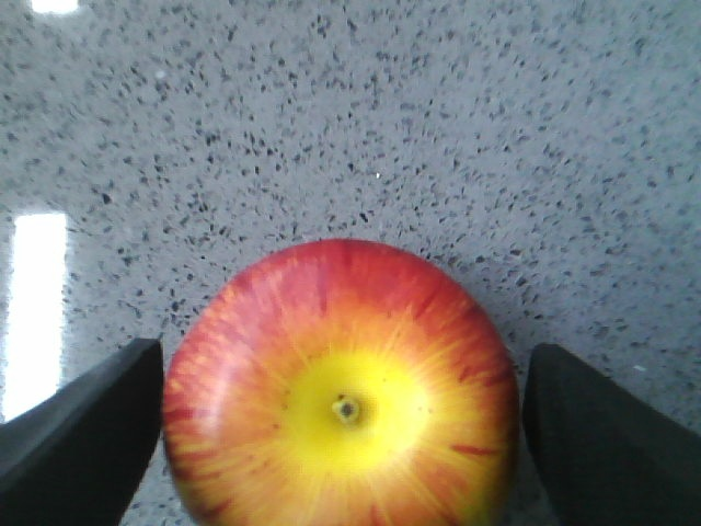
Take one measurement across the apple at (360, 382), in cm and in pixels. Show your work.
True size ~ 6.5 cm
Opposite edges: (165, 382), (515, 382)
Size in pixels = 515 - 165 = 350 px
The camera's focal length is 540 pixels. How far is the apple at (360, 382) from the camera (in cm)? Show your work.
Distance = focal length * true size / size in pixels = 540 * 6.5 / 350 = 10.0 cm
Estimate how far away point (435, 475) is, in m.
0.091
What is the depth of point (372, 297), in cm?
9.9
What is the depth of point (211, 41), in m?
0.179
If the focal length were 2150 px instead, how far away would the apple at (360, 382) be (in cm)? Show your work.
Distance = focal length * true size / size in pixels = 2150 * 6.5 / 350 = 39.9 cm
